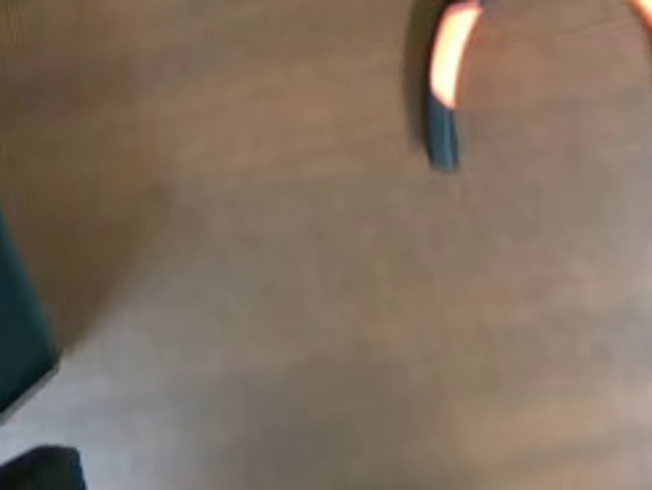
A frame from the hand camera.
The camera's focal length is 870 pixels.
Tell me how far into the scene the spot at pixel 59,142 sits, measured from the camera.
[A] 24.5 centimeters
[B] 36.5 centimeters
B
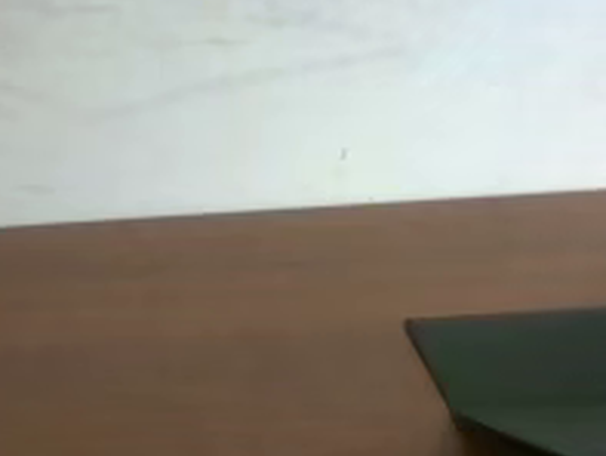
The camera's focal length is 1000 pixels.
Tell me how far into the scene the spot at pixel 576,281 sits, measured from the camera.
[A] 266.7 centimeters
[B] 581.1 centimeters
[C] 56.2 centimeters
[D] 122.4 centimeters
C
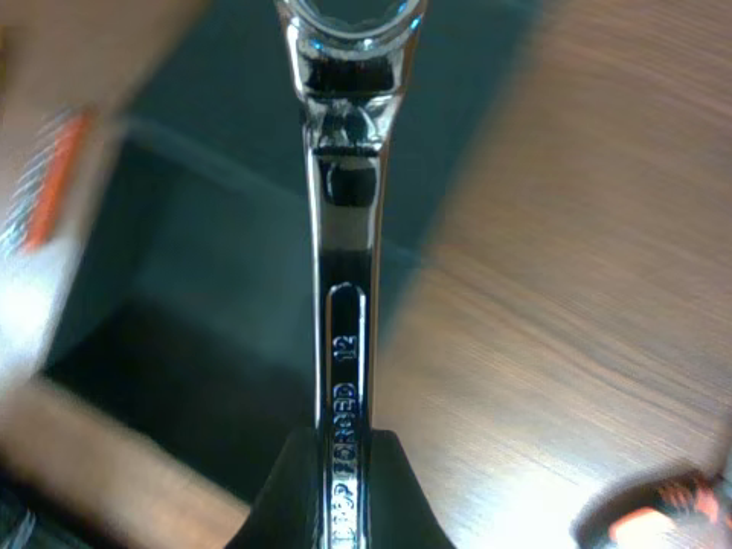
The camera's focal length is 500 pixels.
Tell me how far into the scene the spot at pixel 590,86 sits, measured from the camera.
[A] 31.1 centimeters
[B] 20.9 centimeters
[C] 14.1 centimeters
A
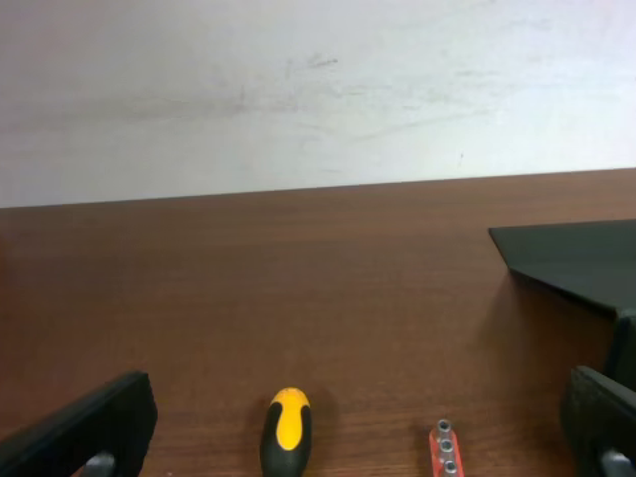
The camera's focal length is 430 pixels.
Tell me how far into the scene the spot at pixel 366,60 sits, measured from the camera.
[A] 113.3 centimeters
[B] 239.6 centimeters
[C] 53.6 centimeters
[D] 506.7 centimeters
C
